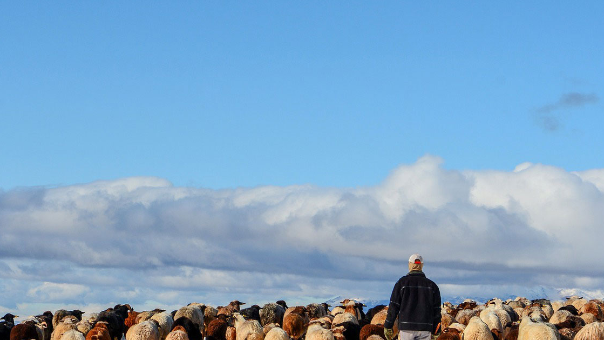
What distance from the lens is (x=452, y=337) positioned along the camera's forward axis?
1766 cm

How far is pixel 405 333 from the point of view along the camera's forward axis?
1557 cm

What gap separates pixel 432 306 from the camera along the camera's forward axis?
50.8 ft

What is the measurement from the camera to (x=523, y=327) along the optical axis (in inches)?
738

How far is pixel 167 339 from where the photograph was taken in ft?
63.5

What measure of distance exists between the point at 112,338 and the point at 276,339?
8070mm

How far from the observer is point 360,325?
2366 cm

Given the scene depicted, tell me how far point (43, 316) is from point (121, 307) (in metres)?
3.47

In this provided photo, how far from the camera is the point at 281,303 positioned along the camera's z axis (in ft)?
99.2

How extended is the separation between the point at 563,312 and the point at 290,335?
34.3 ft

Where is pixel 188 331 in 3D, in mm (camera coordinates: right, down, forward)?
(-3686, 5239, 22066)

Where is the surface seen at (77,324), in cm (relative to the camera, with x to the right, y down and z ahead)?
(-791, 546, 2382)

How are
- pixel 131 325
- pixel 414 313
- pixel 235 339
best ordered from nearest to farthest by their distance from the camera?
pixel 414 313 < pixel 235 339 < pixel 131 325

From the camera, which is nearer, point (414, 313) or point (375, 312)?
point (414, 313)

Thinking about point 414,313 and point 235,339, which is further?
point 235,339

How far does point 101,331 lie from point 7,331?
4666 mm

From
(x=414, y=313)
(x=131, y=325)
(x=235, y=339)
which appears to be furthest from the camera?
(x=131, y=325)

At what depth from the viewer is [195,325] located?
2284cm

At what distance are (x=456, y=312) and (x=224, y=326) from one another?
479 inches

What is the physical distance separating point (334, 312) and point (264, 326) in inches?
211

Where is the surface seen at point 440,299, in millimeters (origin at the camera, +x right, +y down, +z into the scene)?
(3076, 2914, 15656)

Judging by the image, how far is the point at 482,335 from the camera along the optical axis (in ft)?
59.9
